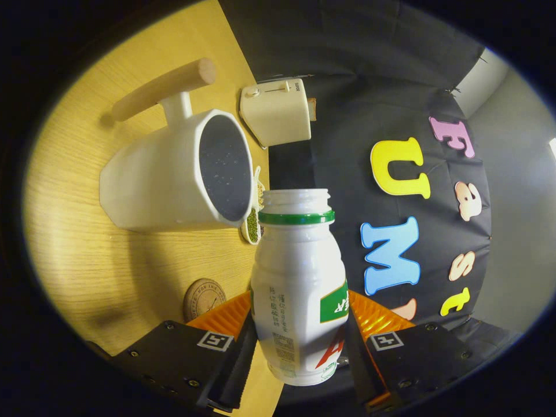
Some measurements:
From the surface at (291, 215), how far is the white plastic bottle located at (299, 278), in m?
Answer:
0.034 m
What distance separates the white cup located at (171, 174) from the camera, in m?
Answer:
Its depth is about 0.080 m.
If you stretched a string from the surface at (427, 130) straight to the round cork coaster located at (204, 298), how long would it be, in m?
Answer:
Straight line: 1.198 m.
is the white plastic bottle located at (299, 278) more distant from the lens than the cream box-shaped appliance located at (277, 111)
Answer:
no
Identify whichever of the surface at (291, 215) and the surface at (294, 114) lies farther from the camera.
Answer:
The surface at (294, 114) lies farther out.
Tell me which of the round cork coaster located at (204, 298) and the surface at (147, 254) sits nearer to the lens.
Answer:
Going with the surface at (147, 254).
